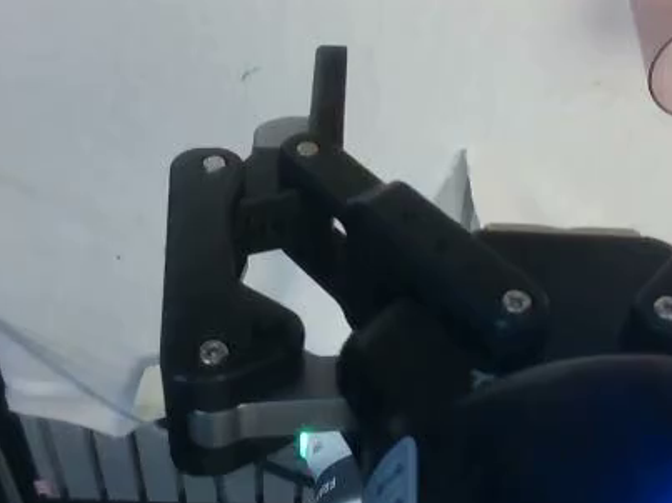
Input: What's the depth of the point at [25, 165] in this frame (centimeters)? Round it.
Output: Its depth is about 72cm.
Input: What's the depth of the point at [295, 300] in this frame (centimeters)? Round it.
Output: Its depth is about 80cm.
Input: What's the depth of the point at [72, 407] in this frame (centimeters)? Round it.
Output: Its depth is about 93cm.
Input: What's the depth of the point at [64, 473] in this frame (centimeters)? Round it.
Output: Its depth is about 102cm.
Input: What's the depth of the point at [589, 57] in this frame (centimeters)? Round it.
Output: Its depth is about 63cm.
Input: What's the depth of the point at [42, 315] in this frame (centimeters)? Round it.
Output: Its depth is about 84cm.
